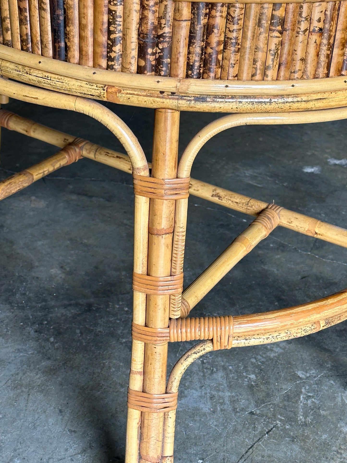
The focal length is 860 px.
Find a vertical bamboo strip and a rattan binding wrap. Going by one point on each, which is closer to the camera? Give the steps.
Vertical bamboo strip: pixel (275, 41), depth ≈ 124.5 cm
Rattan binding wrap: pixel (161, 187), depth ≈ 139.4 cm
Compare the depths: 124.5 < 139.4
Answer: vertical bamboo strip
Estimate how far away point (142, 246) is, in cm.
144.6
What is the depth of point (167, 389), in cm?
157.1
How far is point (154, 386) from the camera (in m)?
1.55
